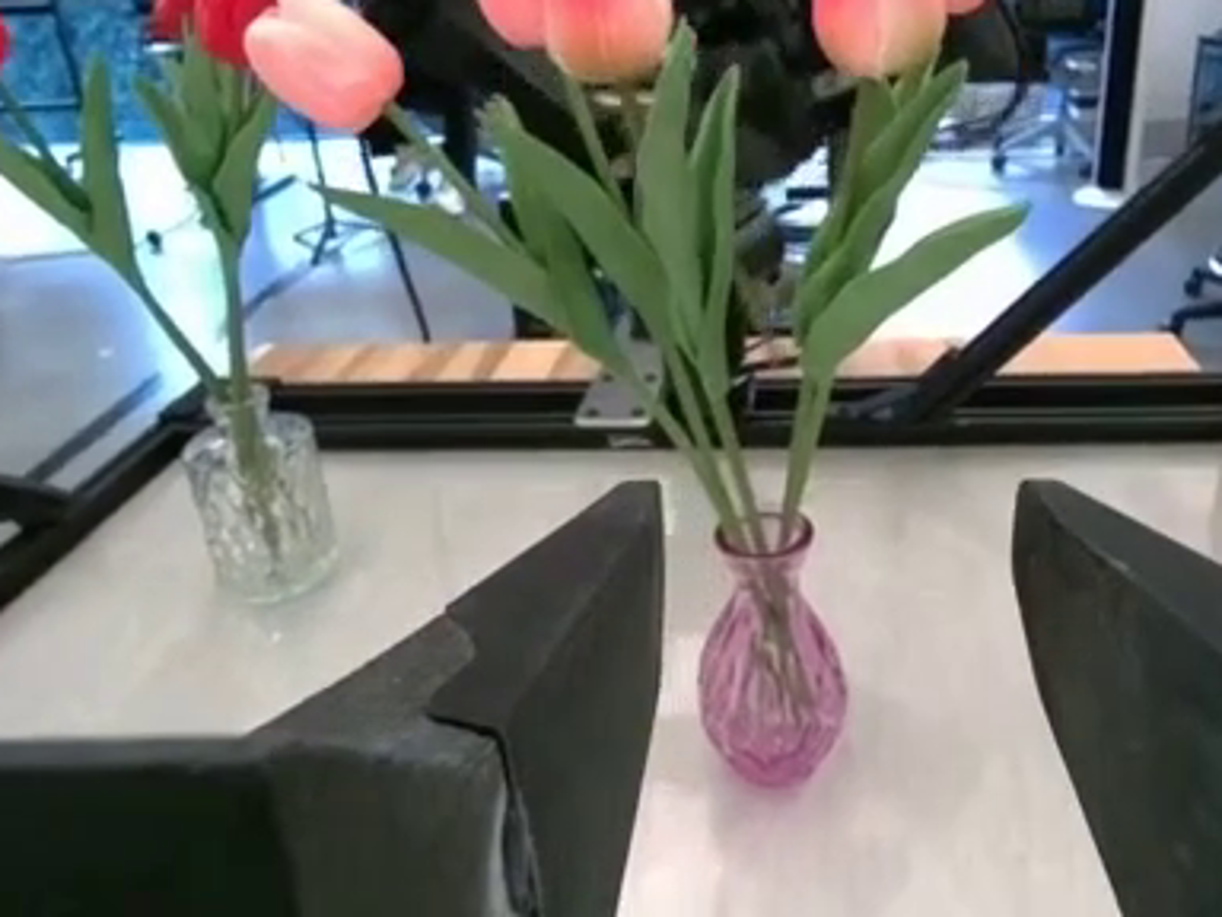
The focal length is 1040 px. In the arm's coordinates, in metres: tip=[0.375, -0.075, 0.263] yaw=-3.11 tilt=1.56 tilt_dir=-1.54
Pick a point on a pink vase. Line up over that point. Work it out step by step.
Pink vase: at (774, 682)
Going straight down, the gripper lands: below the image
Error right in the image ≈ -0.003 m
Error up in the image ≈ 0.233 m
Image right, in the arm's axes = (cos(yaw), sin(yaw)) = (cos(-3.11), sin(-3.11)) = (-1.000, -0.032)
Image up, in the arm's axes = (-sin(yaw), cos(yaw)) = (0.032, -1.000)
Move = error right * image right + error up * image up = -0.003 * (-1.000, -0.032) + 0.233 * (0.032, -1.000) = (0.010, -0.233) m
Goal = tip + move = (0.375, -0.075) + (0.010, -0.233) = (0.385, -0.308) m
Distance to move = sqrt(0.010^2 + (-0.233)^2) = 0.233 m
Lined up before the move (within 0.02 m)? 0.233 >= 0.02, so no
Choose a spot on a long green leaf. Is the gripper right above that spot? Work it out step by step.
Long green leaf: at (52, 195)
Going straight down, the gripper lands: below the image
Error right in the image ≈ -0.298 m
Error up in the image ≈ 0.323 m
Image right, in the arm's axes = (cos(yaw), sin(yaw)) = (cos(-3.11), sin(-3.11)) = (-1.000, -0.032)
Image up, in the arm's axes = (-sin(yaw), cos(yaw)) = (0.032, -1.000)
Move = error right * image right + error up * image up = -0.298 * (-1.000, -0.032) + 0.323 * (0.032, -1.000) = (0.308, -0.313) m
Goal = tip + move = (0.375, -0.075) + (0.308, -0.313) = (0.683, -0.388) m
Distance to move = sqrt(0.308^2 + (-0.313)^2) = 0.439 m
Lined up (within 0.02 m)? 0.439 >= 0.02, so no
